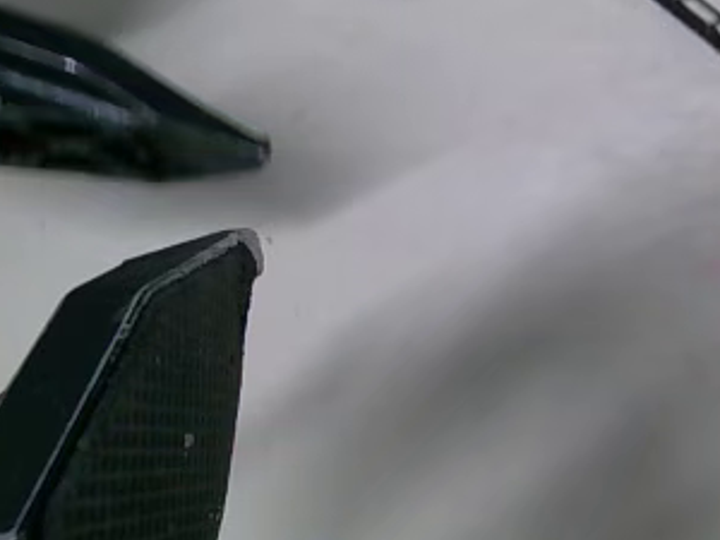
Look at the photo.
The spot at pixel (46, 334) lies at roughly 8 cm from the camera.
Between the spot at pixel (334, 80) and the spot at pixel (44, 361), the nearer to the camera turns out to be the spot at pixel (44, 361).
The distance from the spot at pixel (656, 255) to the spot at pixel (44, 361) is 13 cm.
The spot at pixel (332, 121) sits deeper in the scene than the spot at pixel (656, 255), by 3 cm.
